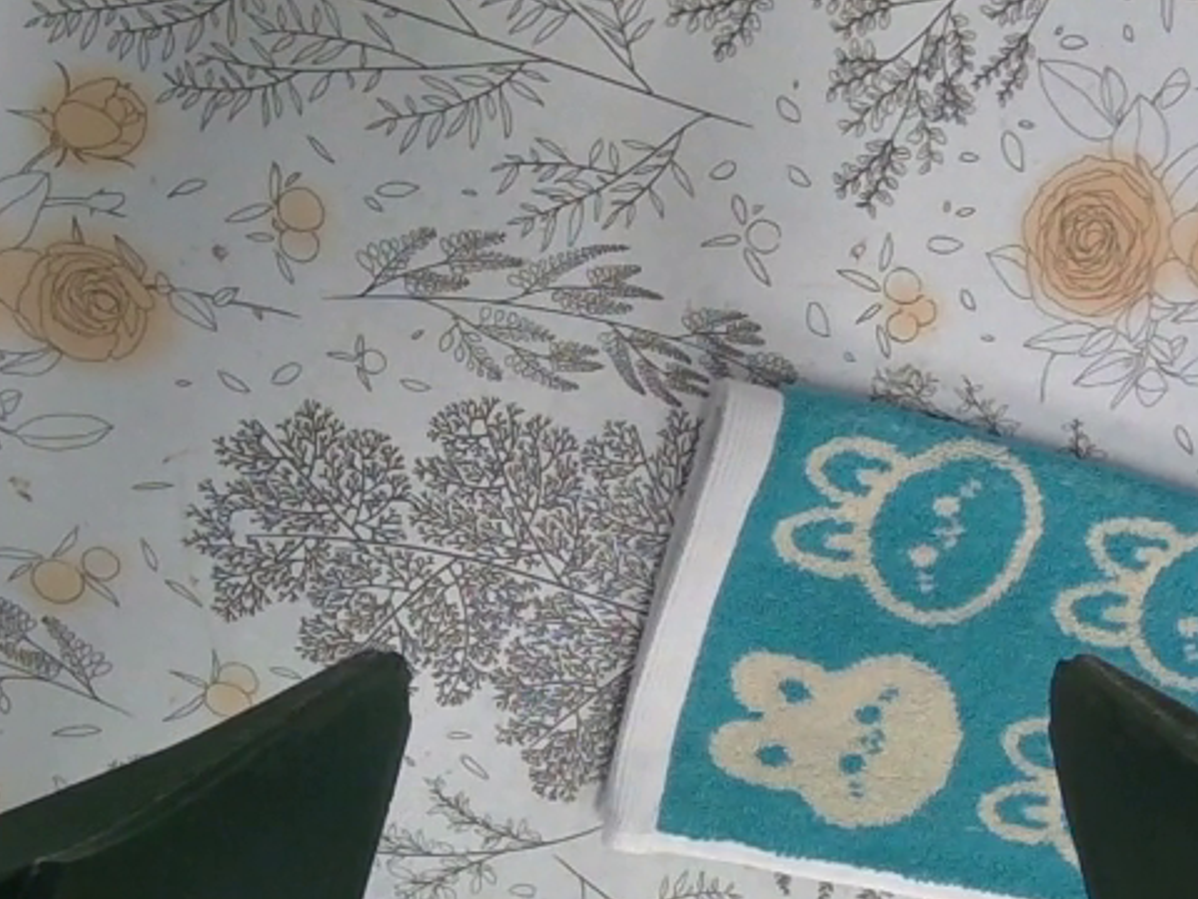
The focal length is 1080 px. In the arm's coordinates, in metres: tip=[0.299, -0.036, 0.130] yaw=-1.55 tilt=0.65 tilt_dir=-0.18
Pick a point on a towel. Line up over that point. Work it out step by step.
Towel: at (907, 558)
Going straight down, the gripper lands at: (660, 496)
Gap right in the image ≈ 0.064 m
Gap up in the image ≈ -0.016 m
Image right, in the arm's axes = (cos(yaw), sin(yaw)) = (cos(-1.55), sin(-1.55)) = (0.021, -1.000)
Image up, in the arm's axes = (-sin(yaw), cos(yaw)) = (1.000, 0.021)
Move = gap right · image right + gap up · image up = 0.064 · (0.021, -1.000) + (-0.016) · (1.000, 0.021) = (-0.015, -0.064) m
Goal = tip + move = (0.299, -0.036) + (-0.015, -0.064) = (0.284, -0.100) m
Length of the move = √((-0.015)² + (-0.064)²) = 0.066 m
Lined up before the move (within 0.02 m)? 0.066 ≥ 0.02, so no
